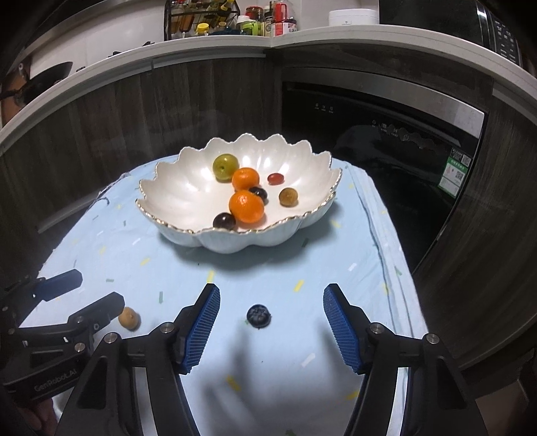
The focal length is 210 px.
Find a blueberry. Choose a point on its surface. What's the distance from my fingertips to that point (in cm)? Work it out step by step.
Where the fingertips would meet: pixel (272, 287), depth ~ 12.9 cm
Blueberry: pixel (258, 315), depth ~ 17.1 cm
Ahead = object depth - fingertip depth = 17.1 - 12.9 = 4.2 cm
Right of the fingertips ~ -1.2 cm
Down from the fingertips ~ 3.8 cm
Total distance = sqrt(ahead**2 + right**2 + down**2) = sqrt(4.2**2 + (-1.2)**2 + 3.8**2) = 5.8 cm
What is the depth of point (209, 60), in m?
0.435
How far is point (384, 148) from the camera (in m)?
0.375
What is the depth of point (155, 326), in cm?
16.7
